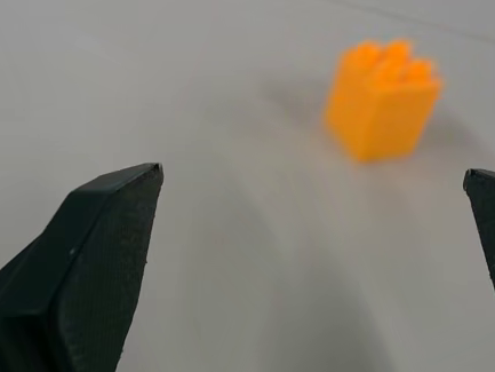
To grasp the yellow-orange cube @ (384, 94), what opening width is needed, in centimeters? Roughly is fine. approx. 4 cm
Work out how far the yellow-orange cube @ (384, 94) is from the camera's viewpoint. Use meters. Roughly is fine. approx. 0.17 m
